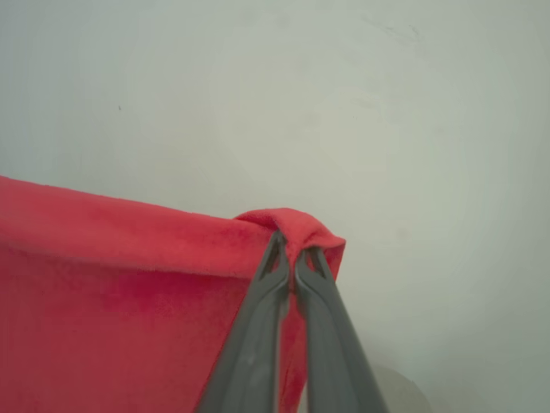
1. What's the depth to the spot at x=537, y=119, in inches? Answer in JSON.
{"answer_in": 16.2}
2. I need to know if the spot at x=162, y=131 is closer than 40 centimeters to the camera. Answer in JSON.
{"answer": false}
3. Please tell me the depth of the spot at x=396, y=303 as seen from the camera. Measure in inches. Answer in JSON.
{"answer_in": 22.4}
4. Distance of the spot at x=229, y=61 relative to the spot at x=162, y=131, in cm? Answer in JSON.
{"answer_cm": 18.2}
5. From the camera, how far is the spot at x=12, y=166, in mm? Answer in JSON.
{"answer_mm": 666}
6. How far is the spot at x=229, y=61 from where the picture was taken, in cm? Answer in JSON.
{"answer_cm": 49.0}
